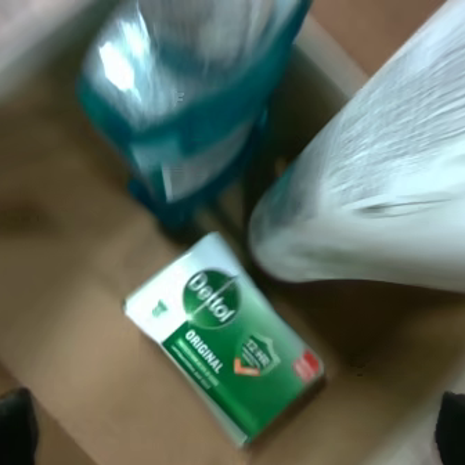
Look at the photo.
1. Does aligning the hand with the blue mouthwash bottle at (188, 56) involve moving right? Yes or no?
no
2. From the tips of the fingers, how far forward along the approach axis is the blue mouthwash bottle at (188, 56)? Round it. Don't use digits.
five centimetres
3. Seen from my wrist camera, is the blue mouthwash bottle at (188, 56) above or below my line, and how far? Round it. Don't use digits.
up by seven centimetres
